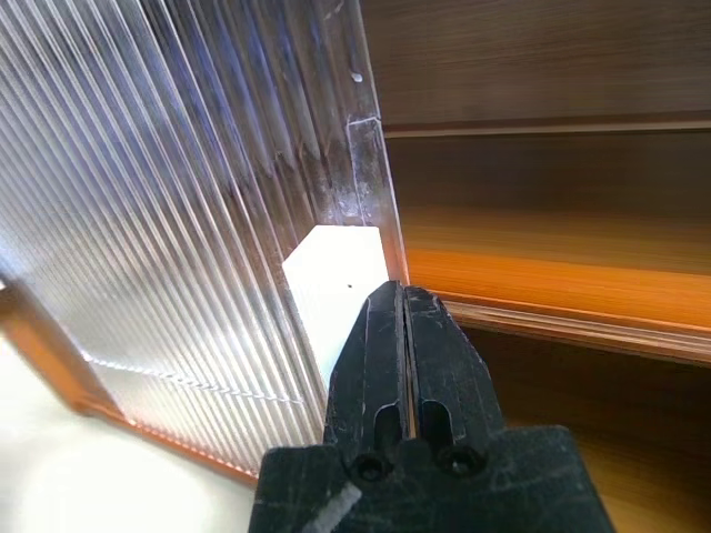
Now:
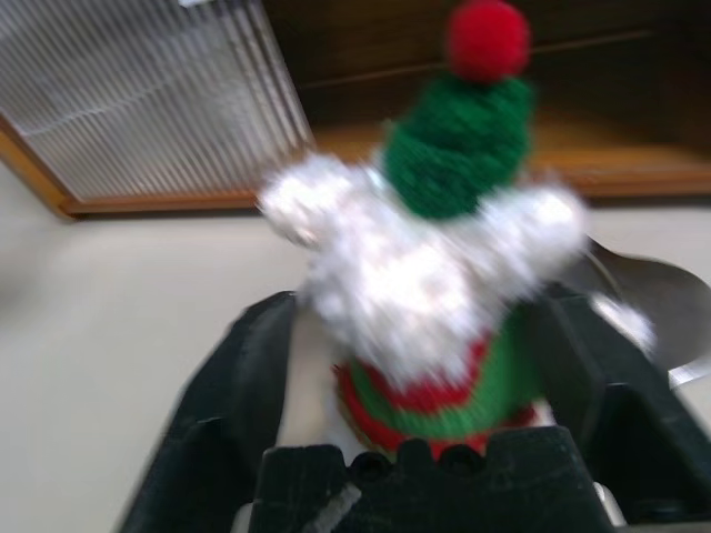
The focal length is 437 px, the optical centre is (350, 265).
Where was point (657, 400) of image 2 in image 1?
on the gripper
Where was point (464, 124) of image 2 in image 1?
moved
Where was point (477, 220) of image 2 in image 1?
out of view
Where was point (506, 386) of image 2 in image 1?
out of view
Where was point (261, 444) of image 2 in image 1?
on the gripper
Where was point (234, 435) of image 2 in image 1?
on the gripper
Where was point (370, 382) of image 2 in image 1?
out of view
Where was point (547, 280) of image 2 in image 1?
out of view
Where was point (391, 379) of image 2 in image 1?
out of view
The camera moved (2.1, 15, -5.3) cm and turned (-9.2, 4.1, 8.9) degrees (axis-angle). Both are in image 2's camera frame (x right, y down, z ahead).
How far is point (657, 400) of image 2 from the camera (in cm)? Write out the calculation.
Same point in image 1: it moves with the camera, so can't triangulate
Depth ≈ 6.7 cm
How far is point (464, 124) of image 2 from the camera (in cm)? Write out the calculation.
Same point in image 1: it moved, so can't triangulate
Depth ≈ 9.2 cm
